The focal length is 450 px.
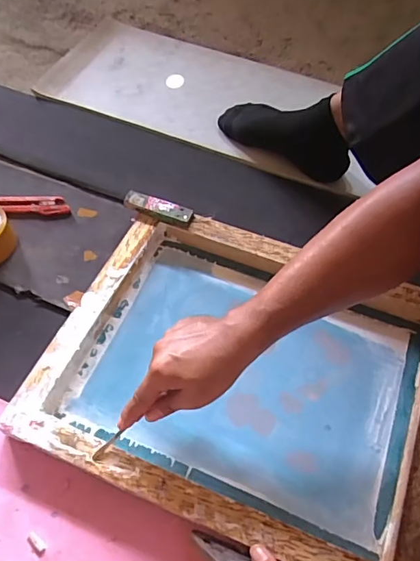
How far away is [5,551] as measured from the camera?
1.598 ft

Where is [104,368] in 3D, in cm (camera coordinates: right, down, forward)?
(-13.5, 11.2, 58.6)

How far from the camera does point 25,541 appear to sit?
49.1cm

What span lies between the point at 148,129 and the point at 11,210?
0.913 ft

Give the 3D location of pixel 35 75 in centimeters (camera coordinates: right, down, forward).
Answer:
(-35.1, -41.4, 92.3)

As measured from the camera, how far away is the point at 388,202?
1.337 feet

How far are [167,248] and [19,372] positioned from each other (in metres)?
0.265

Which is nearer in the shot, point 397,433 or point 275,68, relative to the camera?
point 397,433

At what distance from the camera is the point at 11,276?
663 millimetres

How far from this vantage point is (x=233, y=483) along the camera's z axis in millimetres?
514

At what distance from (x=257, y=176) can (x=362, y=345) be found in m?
0.336

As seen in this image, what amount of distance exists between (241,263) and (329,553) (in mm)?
368

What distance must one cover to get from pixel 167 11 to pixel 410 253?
0.890 m

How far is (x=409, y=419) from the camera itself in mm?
548

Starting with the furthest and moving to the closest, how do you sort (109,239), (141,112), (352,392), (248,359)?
(141,112) > (109,239) > (352,392) > (248,359)

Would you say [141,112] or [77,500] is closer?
[77,500]

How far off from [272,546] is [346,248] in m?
0.304

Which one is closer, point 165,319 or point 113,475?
point 113,475

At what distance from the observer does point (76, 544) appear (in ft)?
1.609

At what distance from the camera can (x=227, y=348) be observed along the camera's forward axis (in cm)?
44.8

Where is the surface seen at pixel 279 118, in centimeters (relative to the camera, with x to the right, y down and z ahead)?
(11.3, -26.3, 73.5)

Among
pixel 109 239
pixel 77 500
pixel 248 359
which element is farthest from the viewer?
pixel 109 239

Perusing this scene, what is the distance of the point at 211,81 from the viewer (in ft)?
2.891
